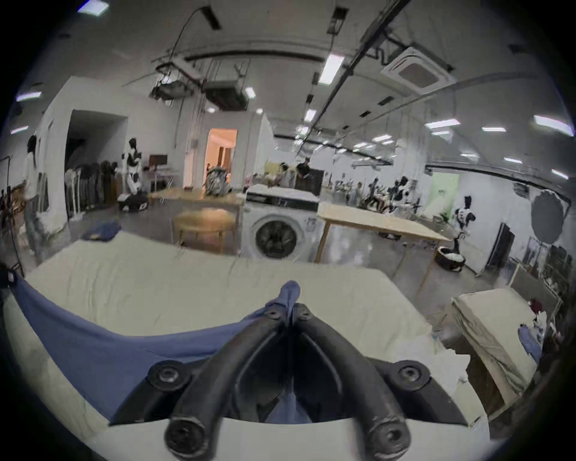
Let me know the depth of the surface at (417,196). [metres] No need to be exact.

5.25 metres

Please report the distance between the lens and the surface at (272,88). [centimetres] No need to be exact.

615 centimetres

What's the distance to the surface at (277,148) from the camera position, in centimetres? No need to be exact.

788 centimetres

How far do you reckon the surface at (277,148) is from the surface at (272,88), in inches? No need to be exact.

119 inches

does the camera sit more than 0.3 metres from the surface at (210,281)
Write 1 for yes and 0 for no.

1

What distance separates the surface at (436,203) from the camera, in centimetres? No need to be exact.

351 centimetres

